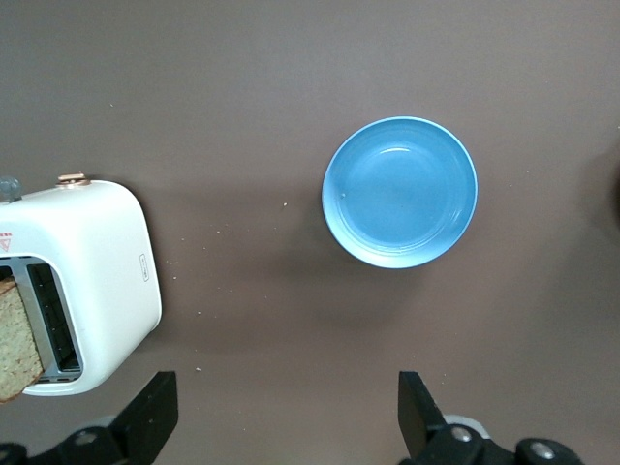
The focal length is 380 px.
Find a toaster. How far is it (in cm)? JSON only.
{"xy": [76, 252], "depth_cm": 37.8}
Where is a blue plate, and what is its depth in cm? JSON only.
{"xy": [401, 184], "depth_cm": 49.7}
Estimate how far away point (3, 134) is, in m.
0.501
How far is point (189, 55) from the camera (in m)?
0.466
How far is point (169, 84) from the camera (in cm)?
47.7
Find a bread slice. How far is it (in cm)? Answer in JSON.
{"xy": [20, 360], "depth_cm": 38.5}
